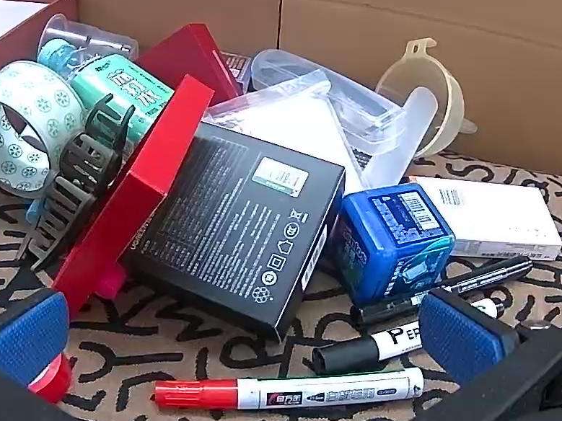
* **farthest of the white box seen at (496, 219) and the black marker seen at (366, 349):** The white box
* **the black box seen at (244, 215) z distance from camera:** 29.3 centimeters
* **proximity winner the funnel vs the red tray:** The red tray
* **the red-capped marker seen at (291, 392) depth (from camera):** 25.3 centimeters
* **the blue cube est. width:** 7.6 centimeters
